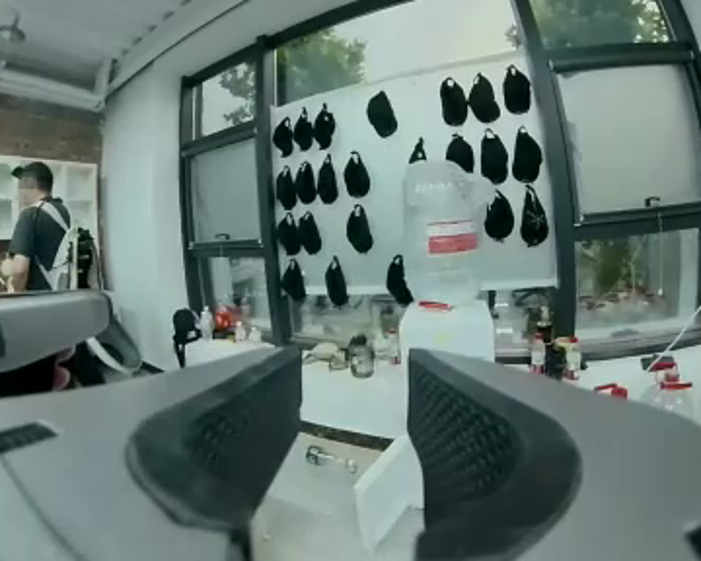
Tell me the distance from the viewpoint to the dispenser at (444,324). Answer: The depth is 91.0 centimetres.
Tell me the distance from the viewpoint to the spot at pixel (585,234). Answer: The depth is 112.8 centimetres.
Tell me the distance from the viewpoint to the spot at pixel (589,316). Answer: The depth is 127.7 centimetres.
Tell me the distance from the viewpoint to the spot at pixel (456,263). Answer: The depth is 89.3 centimetres.
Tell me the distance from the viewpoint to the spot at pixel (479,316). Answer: The depth is 91.1 centimetres.
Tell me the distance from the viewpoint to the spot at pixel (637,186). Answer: The depth is 97.7 centimetres.
